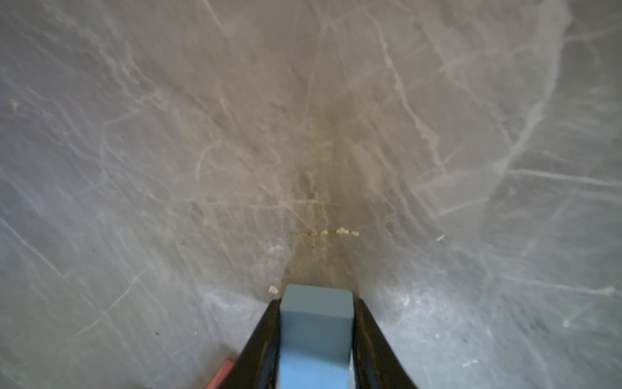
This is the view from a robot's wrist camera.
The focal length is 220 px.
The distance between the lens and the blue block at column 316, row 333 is 8.4 centimeters.
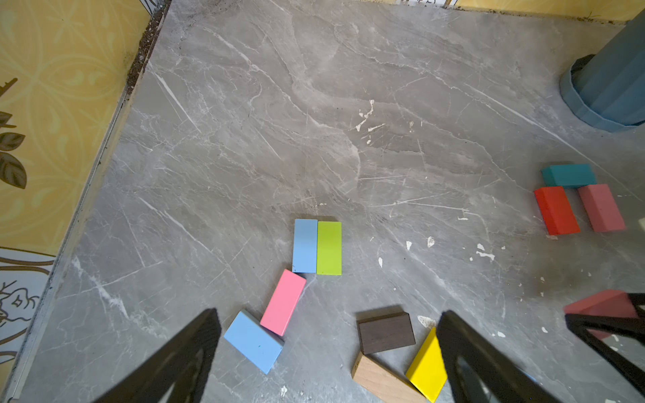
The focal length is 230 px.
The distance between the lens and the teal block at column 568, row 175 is 31.8 centimeters.
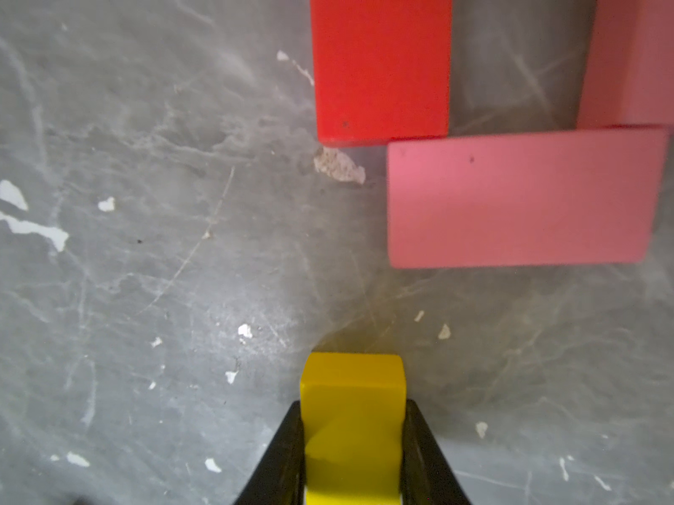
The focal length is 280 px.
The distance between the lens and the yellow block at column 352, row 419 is 7.9 centimeters.
